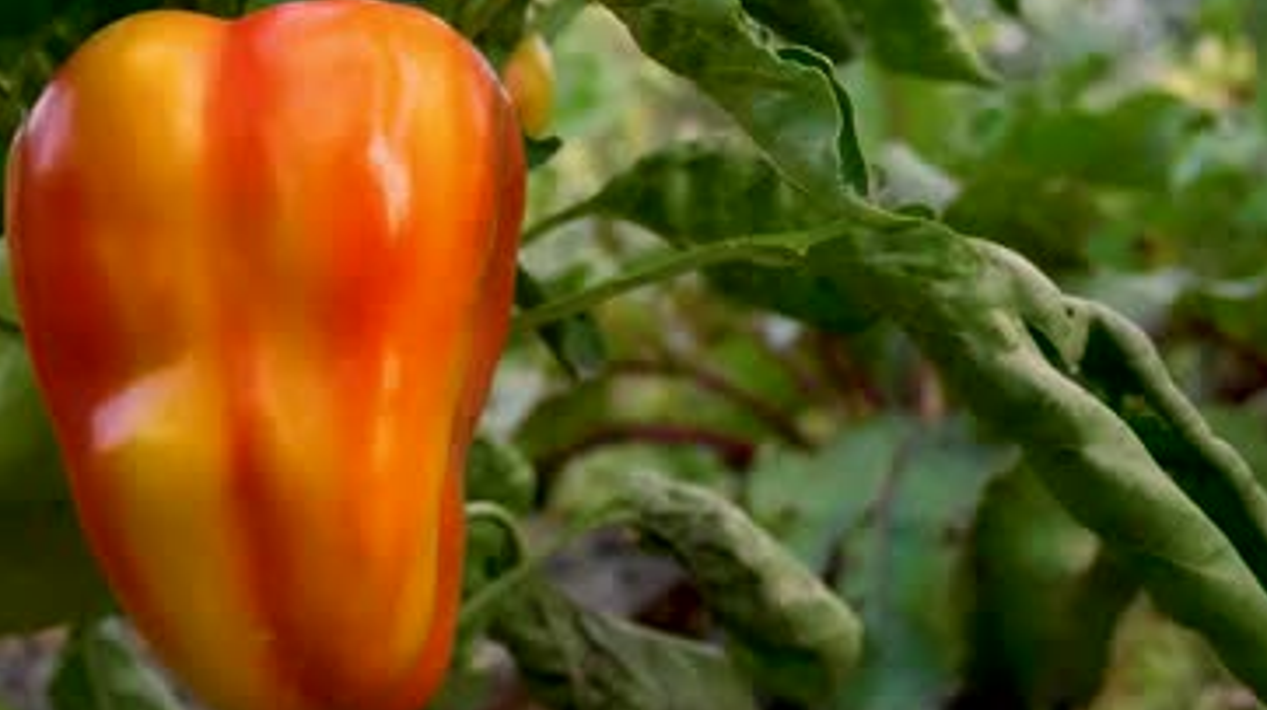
What's the camera depth reading for the surface at 383,348?
(a) 0.11 meters (b) 0.18 meters (c) 0.46 meters (d) 0.29 meters
-> (c)
Can you tell how far the ripening orange bell pepper @ 274,341 is from the camera?
(a) 1.00 meters (b) 0.46 meters (c) 4.77 meters (d) 2.19 meters
-> (b)
Report the point-to-point distance between the ripening orange bell pepper @ 274,341 and the plant stem @ 684,264.
(a) 0.07 meters (b) 0.13 meters
-> (a)
Compute the depth of the plant stem @ 684,264 in camera coordinates.
(a) 0.50 meters (b) 0.94 meters (c) 0.14 meters (d) 0.27 meters
-> (a)
Looking at this photo, what's the depth of the surface at 106,103?
(a) 0.99 meters (b) 0.46 meters (c) 0.21 meters
-> (b)
